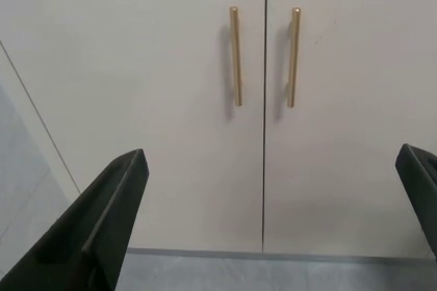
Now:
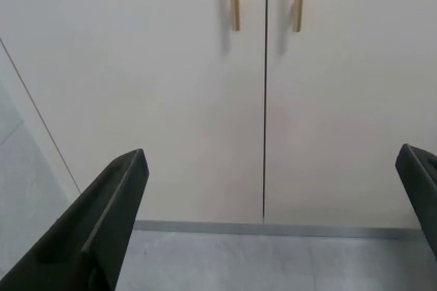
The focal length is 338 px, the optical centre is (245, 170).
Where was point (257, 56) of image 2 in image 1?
[257, 121]
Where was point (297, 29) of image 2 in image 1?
[291, 103]
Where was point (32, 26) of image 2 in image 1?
[62, 96]
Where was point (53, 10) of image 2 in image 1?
[81, 85]
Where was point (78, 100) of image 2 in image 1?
[99, 153]
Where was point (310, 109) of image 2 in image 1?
[304, 162]
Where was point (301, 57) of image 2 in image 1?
[295, 122]
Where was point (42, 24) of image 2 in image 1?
[70, 95]
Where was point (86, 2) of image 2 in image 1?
[110, 79]
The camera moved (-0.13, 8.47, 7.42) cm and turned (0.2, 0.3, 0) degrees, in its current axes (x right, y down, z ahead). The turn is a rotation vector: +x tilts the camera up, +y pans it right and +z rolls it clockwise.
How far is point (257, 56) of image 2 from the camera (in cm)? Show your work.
Same point in image 1: (257, 121)
Lens distortion: small
With the camera's turn undone = (257, 121) rotated by (-0.2, -0.3, 0) degrees = (255, 122)
Disparity in y = 122 - 56 = 66 px
Pixels from centre = 122 - 170 = -48 px
Depth = (focal length * move down - pixels from centre * move ahead) / disparity = (338 * 8.47 - (-48) * 7.42) / 66 = (2862.86 - (-356.16)) / 66 = 3219.02 / 66 = 48.8 cm
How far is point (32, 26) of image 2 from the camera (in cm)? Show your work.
Same point in image 1: (62, 96)
Lens distortion: small
With the camera's turn undone = (62, 96) rotated by (-0.2, -0.3, 0) degrees = (60, 97)
Disparity in y = 97 - 26 = 71 px
Pixels from centre = 97 - 170 = -73 px
Depth = (focal length * move down - pixels from centre * move ahead) / disparity = (338 * 8.47 - (-73) * 7.42) / 71 = (2862.86 - (-541.66)) / 71 = 3404.52 / 71 = 48.0 cm
